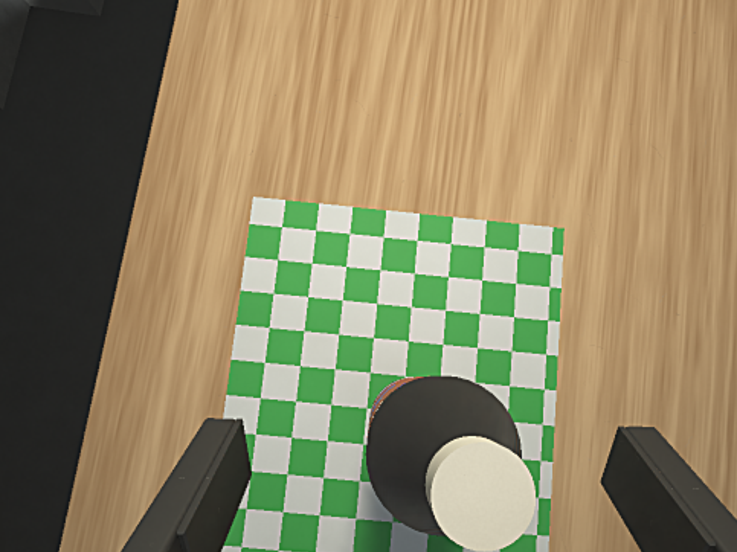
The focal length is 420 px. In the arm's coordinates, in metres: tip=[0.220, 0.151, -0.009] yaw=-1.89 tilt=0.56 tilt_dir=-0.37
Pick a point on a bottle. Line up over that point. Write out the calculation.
Bottle: pixel (461, 474)
Where the gripper would land: (405, 421)
Error right in the picture ≈ 0.013 m
Error up in the picture ≈ -0.010 m
Picture right, in the arm's axes = (cos(yaw), sin(yaw)) = (cos(-1.89), sin(-1.89)) = (-0.314, -0.949)
Picture up, in the arm's axes = (-sin(yaw), cos(yaw)) = (0.949, -0.314)
Move = error right × picture right + error up × picture up = 0.013 × (-0.314, -0.949) + (-0.010) × (0.949, -0.314) = (-0.014, -0.009) m
Goal = tip + move = (0.220, 0.151) + (-0.014, -0.009) = (0.206, 0.142) m
Distance to move = √((-0.014)² + (-0.009)²) = 0.017 m
Lined up before moving (within 0.02 m)? 0.017 < 0.02, so yes
